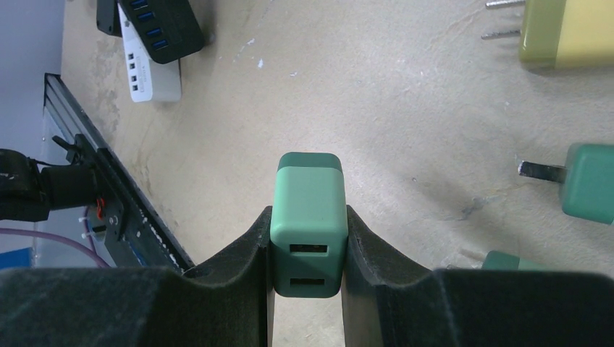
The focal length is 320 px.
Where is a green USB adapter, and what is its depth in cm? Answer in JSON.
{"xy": [310, 210], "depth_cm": 10.8}
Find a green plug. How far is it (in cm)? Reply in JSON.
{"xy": [585, 177], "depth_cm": 10.6}
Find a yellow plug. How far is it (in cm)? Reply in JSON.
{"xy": [565, 34], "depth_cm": 11.6}
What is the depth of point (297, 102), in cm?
23.3
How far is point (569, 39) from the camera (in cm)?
11.5
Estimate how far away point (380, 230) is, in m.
0.20
